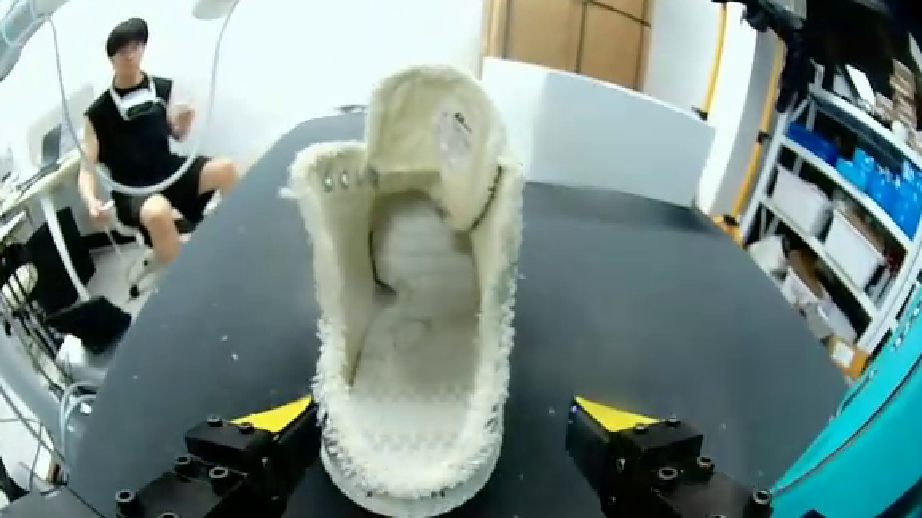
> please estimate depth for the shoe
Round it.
I'd say 18 cm.
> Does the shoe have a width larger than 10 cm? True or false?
False
